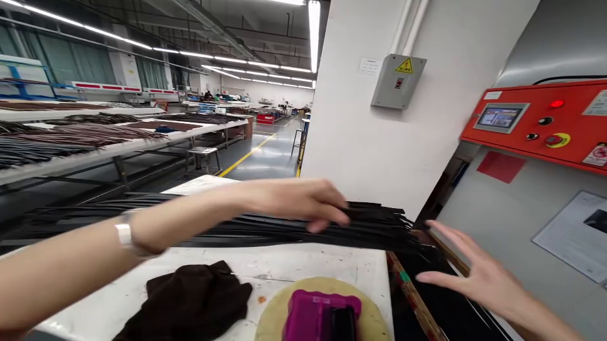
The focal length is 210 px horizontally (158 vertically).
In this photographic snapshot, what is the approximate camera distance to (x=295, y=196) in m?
0.20

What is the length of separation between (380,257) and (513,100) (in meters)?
0.95

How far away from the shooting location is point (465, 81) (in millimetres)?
834

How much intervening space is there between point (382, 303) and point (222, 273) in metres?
0.32

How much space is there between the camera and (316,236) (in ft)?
1.80

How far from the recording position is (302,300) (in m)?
0.31

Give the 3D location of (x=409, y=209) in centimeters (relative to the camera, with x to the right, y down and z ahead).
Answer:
(66.8, 33.0, 125.9)

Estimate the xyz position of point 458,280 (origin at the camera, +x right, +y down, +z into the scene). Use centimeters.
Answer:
(18.8, 17.7, 23.7)

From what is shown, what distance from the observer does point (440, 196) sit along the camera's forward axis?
2122 mm

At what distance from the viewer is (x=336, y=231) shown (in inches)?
21.71

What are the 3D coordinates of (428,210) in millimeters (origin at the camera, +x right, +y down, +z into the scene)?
(1194, 509, 1896)

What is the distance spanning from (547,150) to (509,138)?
0.463 feet

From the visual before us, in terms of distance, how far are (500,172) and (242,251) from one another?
1485 millimetres

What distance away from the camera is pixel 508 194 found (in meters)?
0.93

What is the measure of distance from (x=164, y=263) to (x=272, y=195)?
1.480 ft

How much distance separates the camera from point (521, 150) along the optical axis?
0.72 m

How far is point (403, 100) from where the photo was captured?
881 mm
